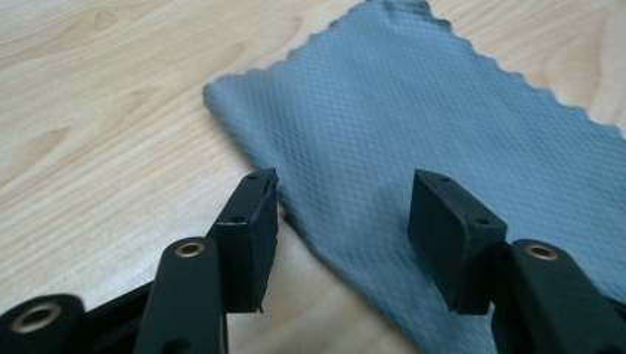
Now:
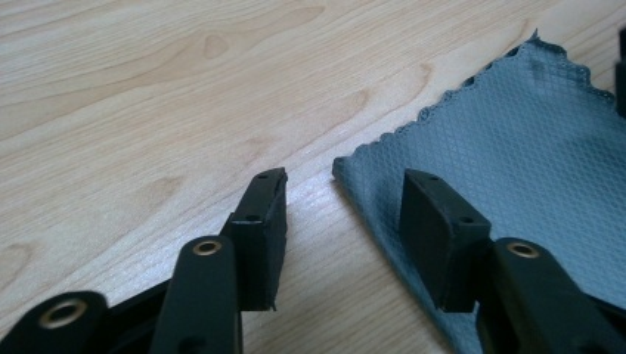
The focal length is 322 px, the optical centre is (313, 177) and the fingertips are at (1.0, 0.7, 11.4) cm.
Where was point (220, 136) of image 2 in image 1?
[106, 91]
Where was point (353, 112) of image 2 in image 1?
[229, 61]
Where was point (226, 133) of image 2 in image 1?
[112, 89]
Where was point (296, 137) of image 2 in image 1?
[176, 86]
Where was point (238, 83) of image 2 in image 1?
[125, 48]
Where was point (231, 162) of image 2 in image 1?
[115, 112]
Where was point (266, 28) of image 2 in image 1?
[154, 1]
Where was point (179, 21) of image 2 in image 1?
[71, 1]
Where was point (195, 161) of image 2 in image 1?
[82, 114]
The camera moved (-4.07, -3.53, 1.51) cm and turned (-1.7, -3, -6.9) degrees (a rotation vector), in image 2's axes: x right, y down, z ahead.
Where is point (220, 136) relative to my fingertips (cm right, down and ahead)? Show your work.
Match in image 1: (106, 91)
Lens distortion: small
With the camera's turn undone = (106, 91) rotated by (1.7, 3, 6.9) degrees = (139, 61)
Disparity in x = 139 - 220 = -81 px
Pixels from centre = 139 - 313 = -174 px
Depth = (focal length * move right - pixels from centre * move ahead) / disparity = (322 * (-4.07) - (-174) * 1.51) / (-81) = (-1310.54 - (-262.74)) / (-81) = -1047.8 / (-81) = 12.9 cm
Right of the camera = (x - centre x) * depth / focal length = (220 - 313) * 12.9 / 322 = -3.7 cm
Down from the camera = (y - centre y) * depth / focal length = (136 - 177) * 12.9 / 322 = -1.6 cm
Offset = (right, down, depth) - fingertips = (-3.7, -1.6, 12.9) - (1.0, 0.7, 11.4) = (-4.7, -2.3, 1.5) cm
Between the fingers? no
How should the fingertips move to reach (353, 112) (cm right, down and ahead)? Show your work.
Match in image 1: (229, 61)
Lens distortion: small
With the camera's turn undone = (229, 61) rotated by (1.7, 3, 6.9) degrees = (261, 43)
Disparity in x = 261 - 353 = -92 px
Pixels from centre = 261 - 313 = -52 px
Depth = (focal length * move right - pixels from centre * move ahead) / disparity = (322 * (-4.07) - (-52) * 1.51) / (-92) = (-1310.54 - (-78.52)) / (-92) = -1232.02 / (-92) = 13.4 cm
Right of the camera = (x - centre x) * depth / focal length = (353 - 313) * 13.4 / 322 = 1.7 cm
Down from the camera = (y - centre y) * depth / focal length = (112 - 177) * 13.4 / 322 = -2.7 cm
Offset = (right, down, depth) - fingertips = (1.7, -2.7, 13.4) - (1.0, 0.7, 11.4) = (0.7, -3.4, 2.0) cm
Between the fingers? no
